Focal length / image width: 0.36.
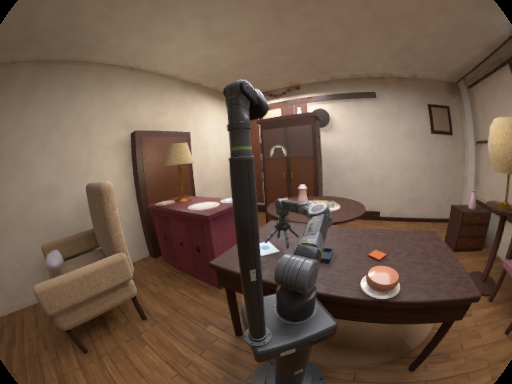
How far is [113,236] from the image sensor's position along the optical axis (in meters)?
1.10

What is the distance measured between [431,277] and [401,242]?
0.45 meters

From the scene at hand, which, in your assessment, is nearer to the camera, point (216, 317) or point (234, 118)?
point (234, 118)

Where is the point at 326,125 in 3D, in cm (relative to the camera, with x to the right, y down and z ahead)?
(153.3, -144.6, 363.3)

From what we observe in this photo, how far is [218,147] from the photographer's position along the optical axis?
4.08 m

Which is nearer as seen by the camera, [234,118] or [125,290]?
[234,118]

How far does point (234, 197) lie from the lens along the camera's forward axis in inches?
14.42

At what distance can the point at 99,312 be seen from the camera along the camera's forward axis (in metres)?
0.87

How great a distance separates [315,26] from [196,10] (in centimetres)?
148.3

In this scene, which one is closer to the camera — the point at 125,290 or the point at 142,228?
the point at 125,290

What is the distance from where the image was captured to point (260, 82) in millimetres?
3638

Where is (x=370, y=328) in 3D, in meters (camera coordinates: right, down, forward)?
(0.956, 1.140, 1.028)

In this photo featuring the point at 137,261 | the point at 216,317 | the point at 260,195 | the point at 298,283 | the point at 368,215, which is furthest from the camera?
the point at 260,195

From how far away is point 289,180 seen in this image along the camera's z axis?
3394 mm

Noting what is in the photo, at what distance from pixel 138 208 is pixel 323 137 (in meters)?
3.87

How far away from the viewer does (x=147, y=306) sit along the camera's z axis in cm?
146.6

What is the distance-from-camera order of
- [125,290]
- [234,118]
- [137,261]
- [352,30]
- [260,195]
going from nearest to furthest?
[234,118] → [125,290] → [352,30] → [137,261] → [260,195]

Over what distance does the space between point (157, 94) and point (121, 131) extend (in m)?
0.96

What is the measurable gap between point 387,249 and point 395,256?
0.336ft

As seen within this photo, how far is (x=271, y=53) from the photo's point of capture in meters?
2.40

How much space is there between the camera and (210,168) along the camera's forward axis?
153.47 inches

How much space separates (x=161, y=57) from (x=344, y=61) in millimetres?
3096

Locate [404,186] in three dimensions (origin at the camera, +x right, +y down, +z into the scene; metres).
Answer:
(3.156, -0.117, 3.032)
